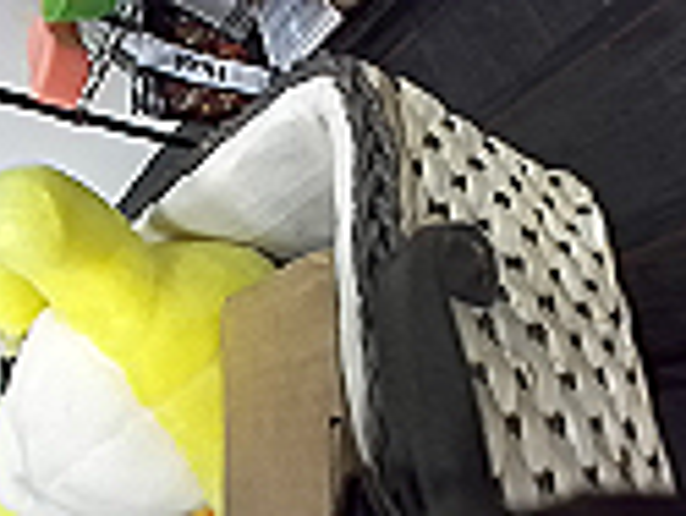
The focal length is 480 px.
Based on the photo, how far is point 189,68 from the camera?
0.934m

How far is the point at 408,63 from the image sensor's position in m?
1.005

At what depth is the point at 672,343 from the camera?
671 mm

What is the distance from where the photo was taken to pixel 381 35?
1065 mm
